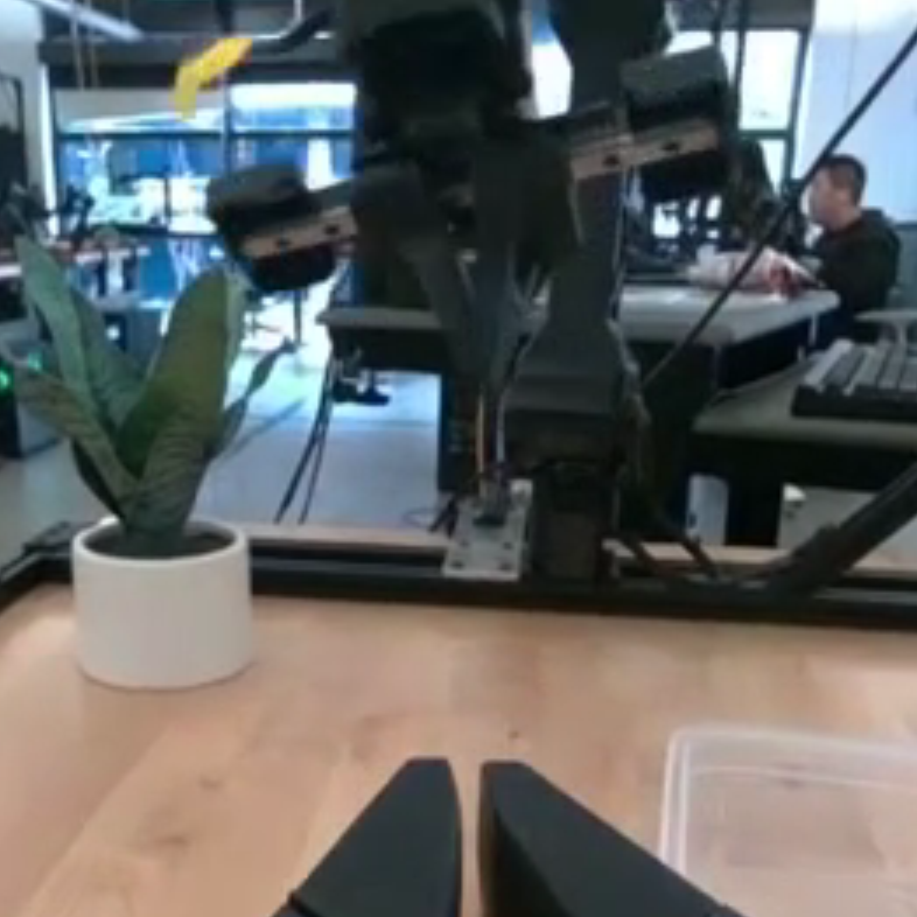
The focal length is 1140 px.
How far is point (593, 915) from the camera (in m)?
0.074
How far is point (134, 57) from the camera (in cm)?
444.2
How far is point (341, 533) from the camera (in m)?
0.837
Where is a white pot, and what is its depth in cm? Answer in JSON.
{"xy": [166, 610], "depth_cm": 59.3}
